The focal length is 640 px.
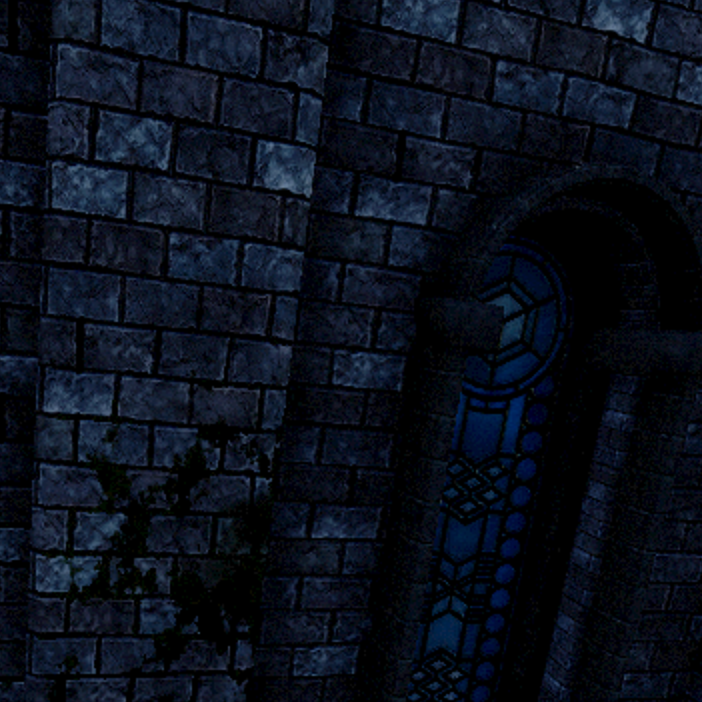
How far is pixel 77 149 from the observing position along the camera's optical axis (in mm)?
2327

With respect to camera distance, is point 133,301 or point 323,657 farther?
point 323,657

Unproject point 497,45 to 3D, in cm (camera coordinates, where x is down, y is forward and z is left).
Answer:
(-129, 321, -60)

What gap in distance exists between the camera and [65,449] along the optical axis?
7.68 feet

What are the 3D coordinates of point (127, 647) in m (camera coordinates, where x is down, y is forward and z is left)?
(1.26, 2.46, 0.95)

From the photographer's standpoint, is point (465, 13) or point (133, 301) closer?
point (133, 301)

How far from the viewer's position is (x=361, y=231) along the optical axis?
3.04m

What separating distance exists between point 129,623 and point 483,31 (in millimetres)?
2979

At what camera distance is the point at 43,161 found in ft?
8.35

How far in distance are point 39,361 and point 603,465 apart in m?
2.94

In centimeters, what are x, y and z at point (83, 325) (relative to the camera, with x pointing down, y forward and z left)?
(-9, 235, 102)

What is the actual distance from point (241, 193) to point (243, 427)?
35.6 inches

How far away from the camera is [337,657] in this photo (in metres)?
3.12

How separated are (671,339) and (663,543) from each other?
123 centimetres

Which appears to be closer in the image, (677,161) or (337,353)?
(337,353)

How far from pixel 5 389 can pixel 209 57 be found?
59.1 inches

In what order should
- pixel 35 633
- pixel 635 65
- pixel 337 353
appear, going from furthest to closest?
pixel 635 65 → pixel 337 353 → pixel 35 633

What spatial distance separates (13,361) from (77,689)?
4.66ft

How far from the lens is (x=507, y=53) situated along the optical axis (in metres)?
3.23

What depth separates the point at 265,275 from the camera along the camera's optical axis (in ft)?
8.52

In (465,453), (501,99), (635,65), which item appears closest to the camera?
(501,99)

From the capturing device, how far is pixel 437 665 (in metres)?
3.86

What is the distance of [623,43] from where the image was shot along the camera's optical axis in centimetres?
344
